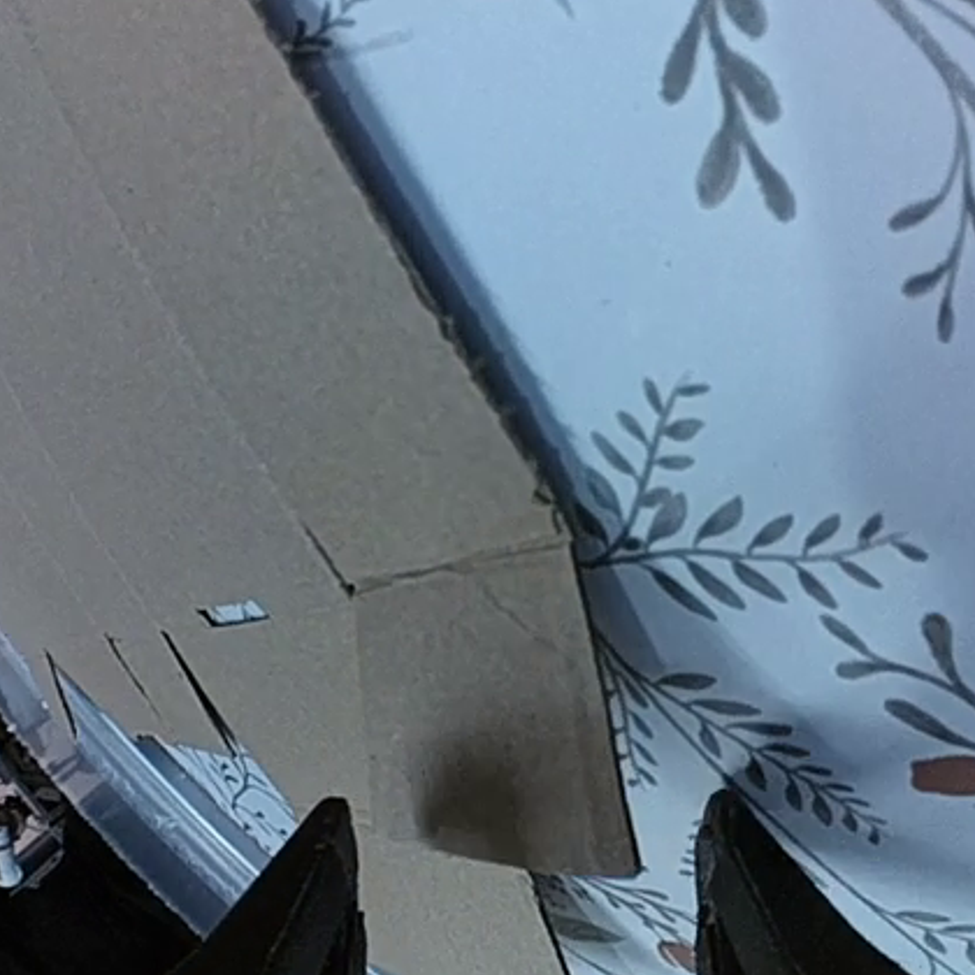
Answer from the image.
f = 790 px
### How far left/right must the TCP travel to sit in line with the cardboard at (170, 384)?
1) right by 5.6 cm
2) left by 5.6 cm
2

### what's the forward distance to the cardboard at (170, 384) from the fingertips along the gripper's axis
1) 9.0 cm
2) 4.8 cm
2

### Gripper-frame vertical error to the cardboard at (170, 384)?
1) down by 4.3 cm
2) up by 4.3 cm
2

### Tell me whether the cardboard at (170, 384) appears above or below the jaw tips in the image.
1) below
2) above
2

